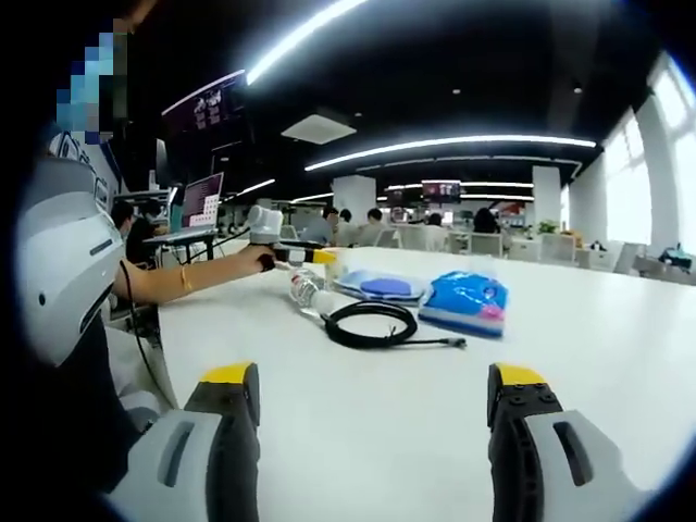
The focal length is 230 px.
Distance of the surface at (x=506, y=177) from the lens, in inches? 188.6in
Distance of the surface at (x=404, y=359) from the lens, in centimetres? 23.7cm
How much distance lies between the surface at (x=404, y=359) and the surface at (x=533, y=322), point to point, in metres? 0.239m
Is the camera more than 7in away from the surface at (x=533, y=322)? yes
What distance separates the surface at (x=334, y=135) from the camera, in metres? 4.086m
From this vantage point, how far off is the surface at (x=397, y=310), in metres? 0.353m
